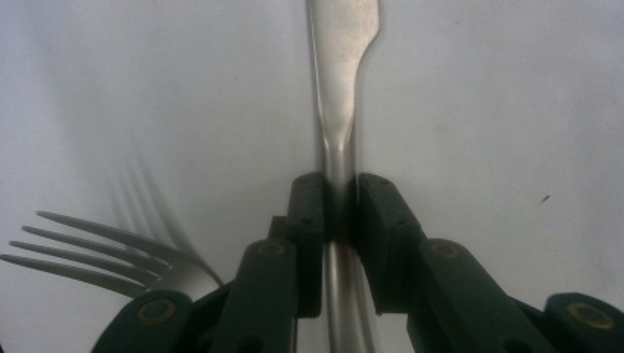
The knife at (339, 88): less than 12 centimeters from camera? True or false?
true
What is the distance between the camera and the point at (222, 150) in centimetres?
10.6 centimeters
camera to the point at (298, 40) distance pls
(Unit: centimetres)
10.0 centimeters
